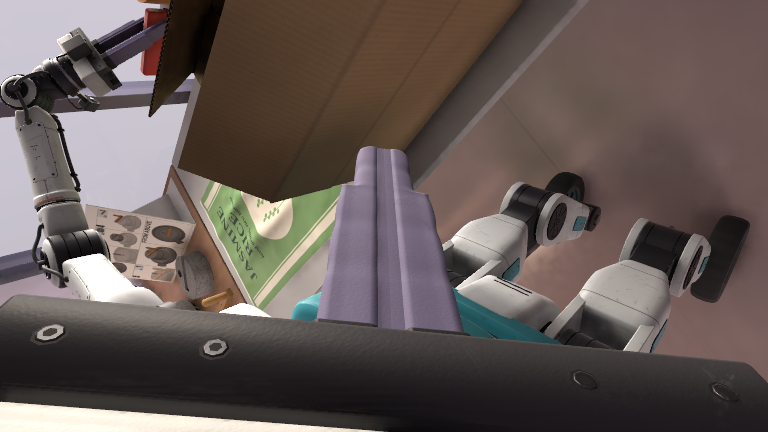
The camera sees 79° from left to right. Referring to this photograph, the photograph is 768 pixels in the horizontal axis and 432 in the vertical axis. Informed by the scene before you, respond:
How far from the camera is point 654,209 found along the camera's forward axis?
125.8cm

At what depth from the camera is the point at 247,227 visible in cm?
124.7

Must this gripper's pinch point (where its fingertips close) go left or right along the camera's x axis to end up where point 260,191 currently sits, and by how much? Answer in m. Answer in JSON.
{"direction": "left", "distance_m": 0.171}

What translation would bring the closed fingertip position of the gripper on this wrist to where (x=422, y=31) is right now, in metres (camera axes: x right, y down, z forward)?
(0.045, -0.186, 0.308)

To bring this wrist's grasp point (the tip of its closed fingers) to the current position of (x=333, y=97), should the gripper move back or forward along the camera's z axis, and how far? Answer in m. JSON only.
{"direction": "forward", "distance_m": 0.319}

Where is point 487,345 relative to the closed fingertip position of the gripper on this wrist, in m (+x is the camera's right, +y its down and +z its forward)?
(0.019, 0.041, -0.128)

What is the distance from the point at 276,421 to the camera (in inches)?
2.47

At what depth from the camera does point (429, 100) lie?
67.9cm

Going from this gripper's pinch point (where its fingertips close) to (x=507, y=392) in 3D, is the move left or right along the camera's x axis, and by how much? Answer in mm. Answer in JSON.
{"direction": "right", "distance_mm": 20}

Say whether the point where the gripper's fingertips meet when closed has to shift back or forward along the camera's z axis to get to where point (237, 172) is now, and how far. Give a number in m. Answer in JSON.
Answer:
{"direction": "forward", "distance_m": 0.414}

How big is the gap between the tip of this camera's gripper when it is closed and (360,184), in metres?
0.047

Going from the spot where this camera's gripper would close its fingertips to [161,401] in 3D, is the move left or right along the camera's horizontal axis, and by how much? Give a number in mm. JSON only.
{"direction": "left", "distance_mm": 28}

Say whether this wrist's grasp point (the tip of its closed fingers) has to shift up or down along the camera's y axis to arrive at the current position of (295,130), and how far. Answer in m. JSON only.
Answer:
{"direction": "up", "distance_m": 0.084}

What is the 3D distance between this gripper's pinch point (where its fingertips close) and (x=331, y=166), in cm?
47.8

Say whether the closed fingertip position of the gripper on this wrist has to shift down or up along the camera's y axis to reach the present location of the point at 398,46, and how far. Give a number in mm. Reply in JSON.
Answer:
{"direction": "up", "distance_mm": 169}

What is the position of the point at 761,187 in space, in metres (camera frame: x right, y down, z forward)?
(0.885, -0.067, 1.087)

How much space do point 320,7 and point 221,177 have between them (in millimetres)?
286

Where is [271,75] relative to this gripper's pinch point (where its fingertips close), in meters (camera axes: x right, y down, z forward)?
(-0.121, -0.134, 0.296)

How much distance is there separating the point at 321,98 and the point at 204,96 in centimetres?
13.4

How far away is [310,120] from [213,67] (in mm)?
118
